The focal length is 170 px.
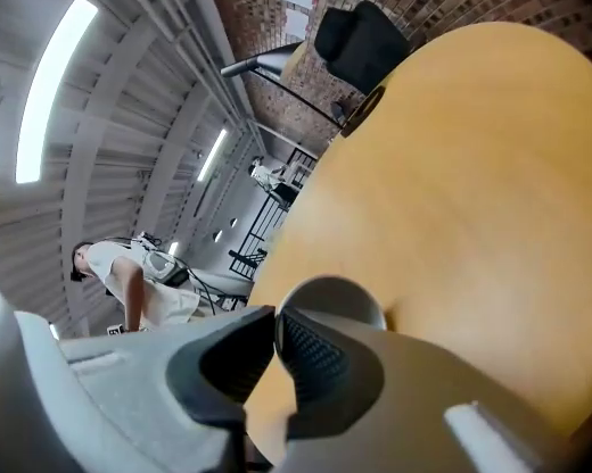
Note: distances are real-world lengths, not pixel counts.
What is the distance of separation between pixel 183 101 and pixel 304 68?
213.7cm

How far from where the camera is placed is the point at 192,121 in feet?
7.235

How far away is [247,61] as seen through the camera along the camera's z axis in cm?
39.1

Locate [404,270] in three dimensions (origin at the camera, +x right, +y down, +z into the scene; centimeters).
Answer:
(9.1, 2.9, 13.3)

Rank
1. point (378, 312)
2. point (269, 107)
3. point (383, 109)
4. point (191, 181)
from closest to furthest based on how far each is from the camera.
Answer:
point (378, 312) < point (383, 109) < point (269, 107) < point (191, 181)

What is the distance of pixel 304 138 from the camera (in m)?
3.933

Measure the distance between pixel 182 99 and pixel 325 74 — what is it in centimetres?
236.1

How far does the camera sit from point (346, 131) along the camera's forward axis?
52.0cm

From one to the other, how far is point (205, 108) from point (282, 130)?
7.687 ft

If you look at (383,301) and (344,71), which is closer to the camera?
(383,301)

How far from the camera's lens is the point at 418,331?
96 millimetres

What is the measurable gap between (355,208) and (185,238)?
17.777 feet

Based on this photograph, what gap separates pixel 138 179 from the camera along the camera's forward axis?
2.122 m

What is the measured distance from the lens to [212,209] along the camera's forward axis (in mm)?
4435

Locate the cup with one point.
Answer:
(337, 299)

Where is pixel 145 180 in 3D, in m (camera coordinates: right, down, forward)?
(-2.695, -0.969, 2.312)

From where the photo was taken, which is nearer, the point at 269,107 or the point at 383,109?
the point at 383,109

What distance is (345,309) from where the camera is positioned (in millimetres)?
126
